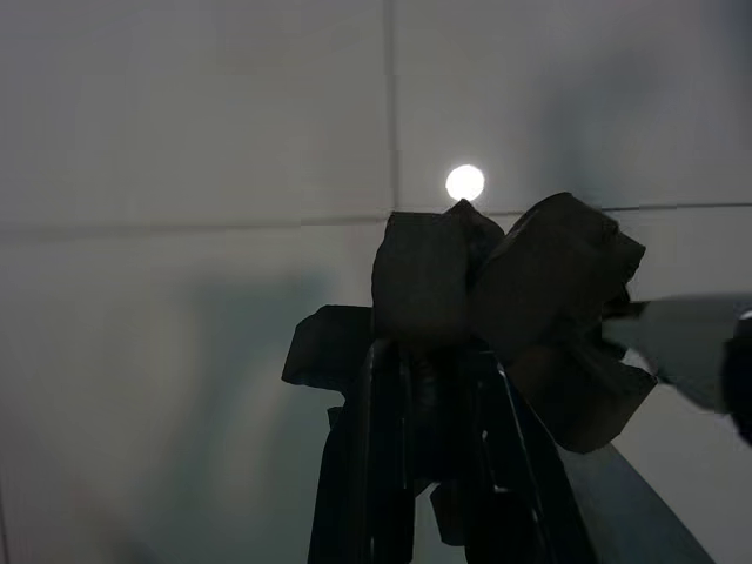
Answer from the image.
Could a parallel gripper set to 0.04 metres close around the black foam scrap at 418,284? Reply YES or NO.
YES.

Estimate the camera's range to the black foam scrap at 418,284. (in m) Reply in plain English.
0.11 metres from the camera.

